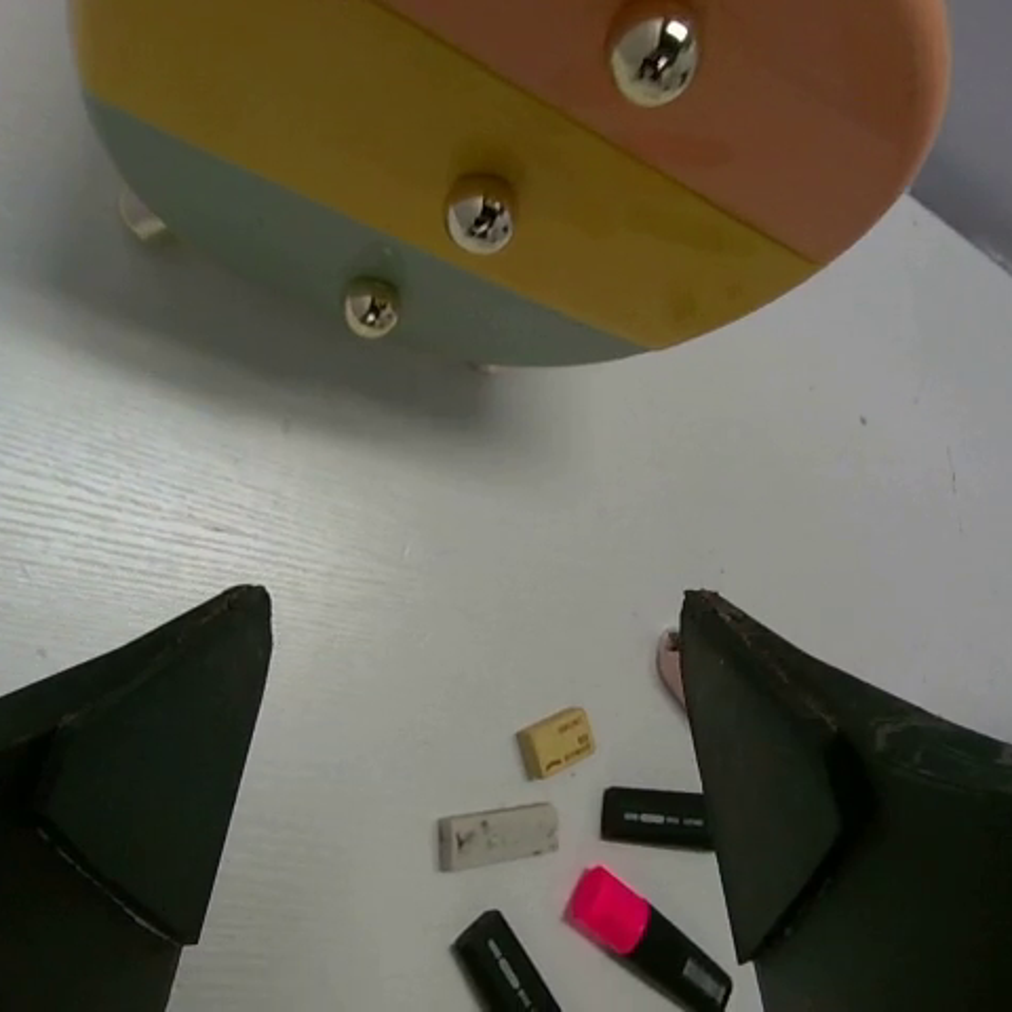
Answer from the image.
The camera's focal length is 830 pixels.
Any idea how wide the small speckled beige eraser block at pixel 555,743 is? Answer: 2.4 cm
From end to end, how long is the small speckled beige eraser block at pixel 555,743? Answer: 3.5 cm
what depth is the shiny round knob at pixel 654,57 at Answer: 18.3 cm
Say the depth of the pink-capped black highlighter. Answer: 36.9 cm
